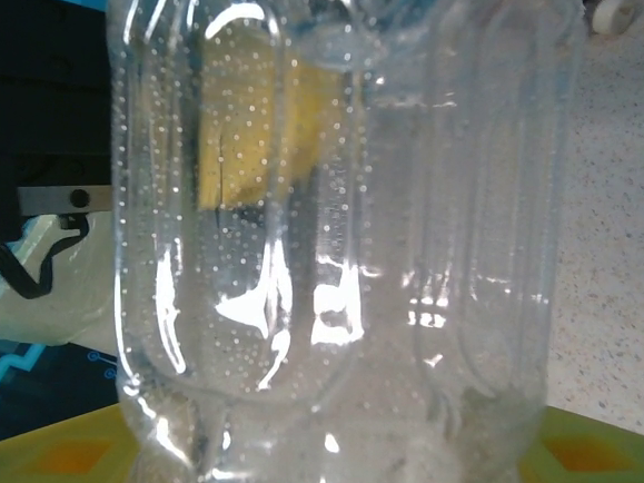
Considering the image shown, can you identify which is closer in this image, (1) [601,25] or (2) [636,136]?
(2) [636,136]

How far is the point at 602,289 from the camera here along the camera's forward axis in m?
0.313

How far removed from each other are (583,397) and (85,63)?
1.083 ft

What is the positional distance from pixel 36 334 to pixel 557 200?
1.667 ft

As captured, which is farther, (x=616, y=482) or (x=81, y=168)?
(x=81, y=168)

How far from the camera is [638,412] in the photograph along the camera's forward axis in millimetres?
262

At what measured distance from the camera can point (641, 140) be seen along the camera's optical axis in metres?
0.349

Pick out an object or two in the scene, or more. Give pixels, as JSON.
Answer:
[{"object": "bottle", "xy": [334, 256]}]

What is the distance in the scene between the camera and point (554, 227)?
14.39 inches

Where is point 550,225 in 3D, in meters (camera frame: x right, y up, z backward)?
(0.193, 0.013, -0.370)

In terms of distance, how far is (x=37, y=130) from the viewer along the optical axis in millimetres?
124

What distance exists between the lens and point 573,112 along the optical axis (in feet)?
1.346

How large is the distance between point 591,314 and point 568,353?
0.032m

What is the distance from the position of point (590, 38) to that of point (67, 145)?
0.499 meters

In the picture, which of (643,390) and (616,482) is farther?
(643,390)

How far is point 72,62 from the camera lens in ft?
0.422

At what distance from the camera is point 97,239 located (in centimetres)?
39.5

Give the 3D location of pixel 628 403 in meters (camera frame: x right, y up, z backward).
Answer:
(0.190, -0.100, -0.268)
